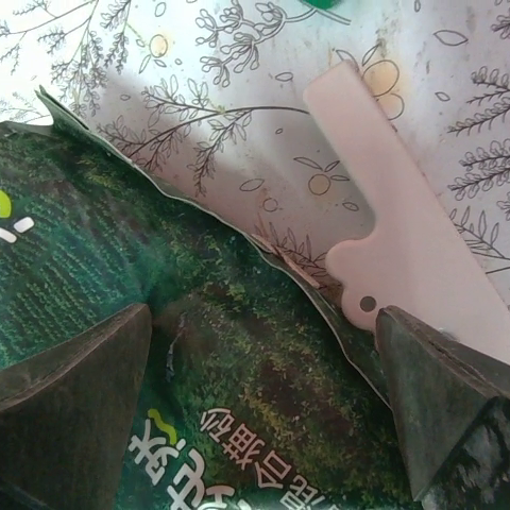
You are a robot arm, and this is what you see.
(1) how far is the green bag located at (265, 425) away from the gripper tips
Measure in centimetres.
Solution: Around 3.4 cm to the green bag located at (265, 425).
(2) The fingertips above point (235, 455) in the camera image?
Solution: Yes.
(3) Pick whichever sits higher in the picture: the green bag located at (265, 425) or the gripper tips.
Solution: In the picture, the gripper tips appear higher than the green bag located at (265, 425).
